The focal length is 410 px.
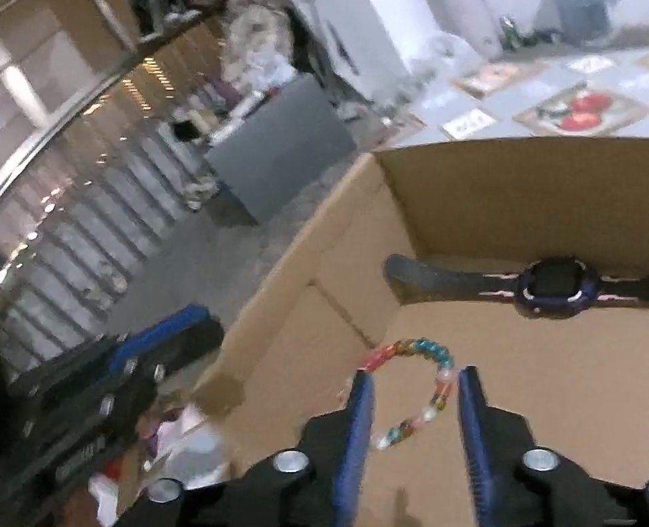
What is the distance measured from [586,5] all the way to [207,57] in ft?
7.345

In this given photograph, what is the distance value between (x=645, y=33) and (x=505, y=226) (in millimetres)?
1903

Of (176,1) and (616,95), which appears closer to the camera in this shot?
(616,95)

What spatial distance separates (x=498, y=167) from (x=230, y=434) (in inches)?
9.09

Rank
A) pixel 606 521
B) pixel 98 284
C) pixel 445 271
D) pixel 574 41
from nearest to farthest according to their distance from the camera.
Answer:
pixel 606 521
pixel 445 271
pixel 574 41
pixel 98 284

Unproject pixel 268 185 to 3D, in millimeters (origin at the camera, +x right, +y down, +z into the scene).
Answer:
(-233, -316, 1658)

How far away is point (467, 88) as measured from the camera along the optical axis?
0.539m

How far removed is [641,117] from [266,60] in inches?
67.11

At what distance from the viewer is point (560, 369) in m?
0.210

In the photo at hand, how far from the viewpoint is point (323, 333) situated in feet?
0.906

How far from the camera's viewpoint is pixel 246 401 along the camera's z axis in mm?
238

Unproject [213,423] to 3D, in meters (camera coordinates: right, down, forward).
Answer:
(-0.069, 0.091, 0.223)

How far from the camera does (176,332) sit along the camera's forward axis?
184 millimetres

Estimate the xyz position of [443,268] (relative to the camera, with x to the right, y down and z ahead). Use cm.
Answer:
(9.3, 0.4, 31.2)

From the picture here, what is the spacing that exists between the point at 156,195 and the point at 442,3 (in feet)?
6.362

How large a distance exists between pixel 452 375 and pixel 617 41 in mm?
1915

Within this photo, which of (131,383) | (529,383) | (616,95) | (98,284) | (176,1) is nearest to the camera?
(131,383)

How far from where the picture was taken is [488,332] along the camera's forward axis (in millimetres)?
259

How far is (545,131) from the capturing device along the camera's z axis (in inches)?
14.83

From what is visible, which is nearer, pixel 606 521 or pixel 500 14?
pixel 606 521

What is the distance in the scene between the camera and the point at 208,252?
1890 mm

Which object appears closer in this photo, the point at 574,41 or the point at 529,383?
the point at 529,383

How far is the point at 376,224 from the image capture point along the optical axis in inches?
12.12
